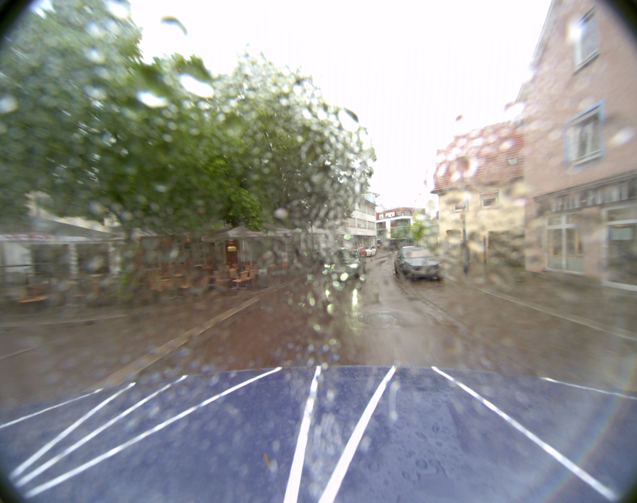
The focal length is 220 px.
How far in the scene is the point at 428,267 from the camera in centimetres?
929

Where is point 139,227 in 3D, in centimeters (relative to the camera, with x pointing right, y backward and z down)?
(-590, -733, -85)

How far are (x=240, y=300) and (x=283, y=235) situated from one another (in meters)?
5.42

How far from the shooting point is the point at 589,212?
6584 mm

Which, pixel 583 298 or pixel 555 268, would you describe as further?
pixel 555 268

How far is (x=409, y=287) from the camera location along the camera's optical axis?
9.66 m

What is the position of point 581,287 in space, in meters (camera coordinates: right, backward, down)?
(8.09, -6.91, 1.04)

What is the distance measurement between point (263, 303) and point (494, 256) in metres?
12.9

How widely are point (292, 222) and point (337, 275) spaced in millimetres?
6262

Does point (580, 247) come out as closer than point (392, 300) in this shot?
No

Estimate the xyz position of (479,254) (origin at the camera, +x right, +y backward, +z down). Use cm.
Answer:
(1055, -1474, 4)

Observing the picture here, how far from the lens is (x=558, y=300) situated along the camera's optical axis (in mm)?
7806

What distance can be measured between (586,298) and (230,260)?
58.8ft

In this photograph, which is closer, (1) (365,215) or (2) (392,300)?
(2) (392,300)

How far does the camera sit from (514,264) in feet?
39.8

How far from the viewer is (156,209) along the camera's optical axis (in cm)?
746

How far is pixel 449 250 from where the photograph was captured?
18092mm

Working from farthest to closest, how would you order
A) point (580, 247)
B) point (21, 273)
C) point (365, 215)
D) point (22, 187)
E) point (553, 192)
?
point (365, 215)
point (21, 273)
point (580, 247)
point (553, 192)
point (22, 187)

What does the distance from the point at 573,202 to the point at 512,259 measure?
20.2 ft

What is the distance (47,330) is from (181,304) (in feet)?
9.23

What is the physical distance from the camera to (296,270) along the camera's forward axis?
46.1ft

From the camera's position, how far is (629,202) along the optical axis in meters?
5.57

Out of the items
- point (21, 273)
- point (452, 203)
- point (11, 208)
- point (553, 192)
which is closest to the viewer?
point (11, 208)
